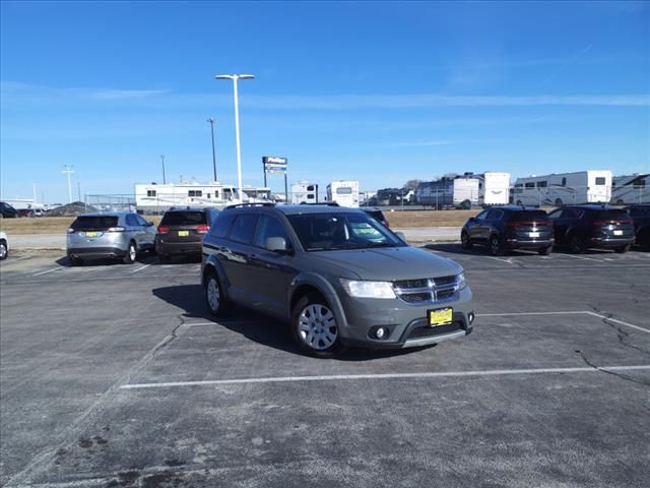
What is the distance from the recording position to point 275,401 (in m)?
4.53

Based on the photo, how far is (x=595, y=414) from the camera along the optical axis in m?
4.12

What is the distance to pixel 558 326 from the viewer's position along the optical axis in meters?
7.02

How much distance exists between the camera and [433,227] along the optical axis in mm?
30031

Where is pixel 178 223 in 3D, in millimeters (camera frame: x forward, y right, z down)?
(15180, -4427, -628)

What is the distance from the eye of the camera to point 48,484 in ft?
10.7

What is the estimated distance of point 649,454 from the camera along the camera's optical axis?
346cm

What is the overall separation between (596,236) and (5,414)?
16734mm

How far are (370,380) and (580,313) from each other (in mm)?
4601

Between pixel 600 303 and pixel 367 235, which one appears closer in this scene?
pixel 367 235

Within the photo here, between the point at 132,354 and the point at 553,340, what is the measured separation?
17.1 ft

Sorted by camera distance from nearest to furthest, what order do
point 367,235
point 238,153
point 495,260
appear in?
point 367,235
point 495,260
point 238,153

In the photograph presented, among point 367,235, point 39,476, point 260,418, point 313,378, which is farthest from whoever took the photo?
point 367,235

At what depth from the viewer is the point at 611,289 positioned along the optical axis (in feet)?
33.4

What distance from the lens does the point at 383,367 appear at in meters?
5.35

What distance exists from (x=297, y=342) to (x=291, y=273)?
0.80 meters

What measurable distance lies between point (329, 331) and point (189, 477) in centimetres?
245

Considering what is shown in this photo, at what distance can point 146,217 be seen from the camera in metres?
40.3

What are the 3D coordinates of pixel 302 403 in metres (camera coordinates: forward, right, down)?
(4.46, -0.20, 1.41)

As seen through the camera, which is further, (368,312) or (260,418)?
(368,312)

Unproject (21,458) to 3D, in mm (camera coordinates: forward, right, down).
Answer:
(3611, -2175, 1534)

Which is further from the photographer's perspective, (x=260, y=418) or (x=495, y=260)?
(x=495, y=260)

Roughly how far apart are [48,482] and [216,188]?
147 ft
